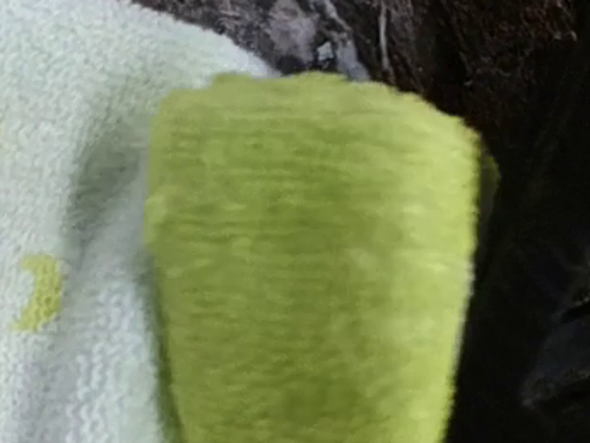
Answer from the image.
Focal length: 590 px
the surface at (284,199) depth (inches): 2.7
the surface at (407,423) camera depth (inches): 2.6
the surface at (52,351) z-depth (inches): 2.7
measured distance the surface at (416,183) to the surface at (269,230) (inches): 0.7
